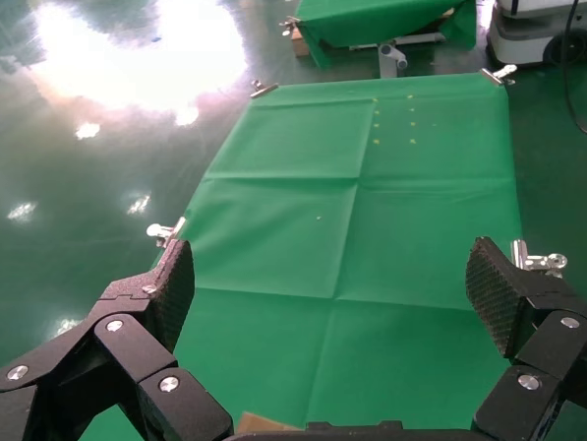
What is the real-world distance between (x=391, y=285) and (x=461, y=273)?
0.347 feet

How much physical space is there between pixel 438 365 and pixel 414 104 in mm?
611

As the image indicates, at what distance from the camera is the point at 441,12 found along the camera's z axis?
1.403m

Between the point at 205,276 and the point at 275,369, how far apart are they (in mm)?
212

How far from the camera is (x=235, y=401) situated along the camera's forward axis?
55.2 cm

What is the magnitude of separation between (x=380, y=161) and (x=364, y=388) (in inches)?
17.81

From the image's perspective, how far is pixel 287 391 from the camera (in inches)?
21.68

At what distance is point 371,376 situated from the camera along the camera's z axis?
21.53 inches

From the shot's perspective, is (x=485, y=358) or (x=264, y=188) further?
(x=264, y=188)

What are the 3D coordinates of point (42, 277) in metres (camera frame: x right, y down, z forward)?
(-1.075, 0.244, 1.840)

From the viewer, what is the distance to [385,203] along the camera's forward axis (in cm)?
75.7

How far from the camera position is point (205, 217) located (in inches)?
31.97

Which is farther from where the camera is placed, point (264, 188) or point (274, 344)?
point (264, 188)

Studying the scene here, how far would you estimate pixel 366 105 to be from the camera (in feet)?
3.222

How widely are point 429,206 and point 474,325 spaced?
23.3 cm

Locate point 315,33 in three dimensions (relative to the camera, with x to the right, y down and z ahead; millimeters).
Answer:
(76, -647, 1496)

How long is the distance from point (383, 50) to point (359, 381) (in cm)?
135.1

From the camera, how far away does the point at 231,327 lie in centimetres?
63.1

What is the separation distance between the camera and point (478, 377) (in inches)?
20.63

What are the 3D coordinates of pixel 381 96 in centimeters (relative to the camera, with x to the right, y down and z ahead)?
(20.4, -28.7, 99.8)
